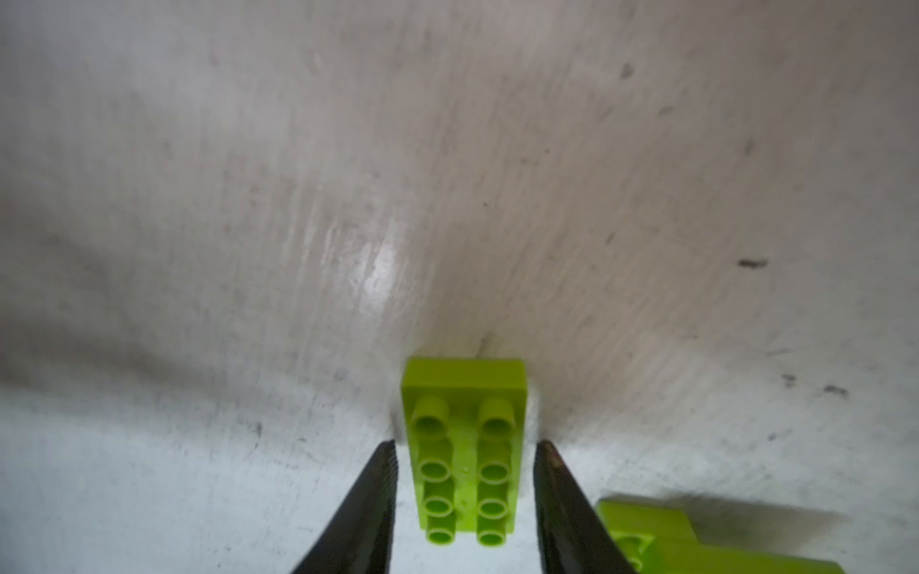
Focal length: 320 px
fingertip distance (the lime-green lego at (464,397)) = 27 mm.
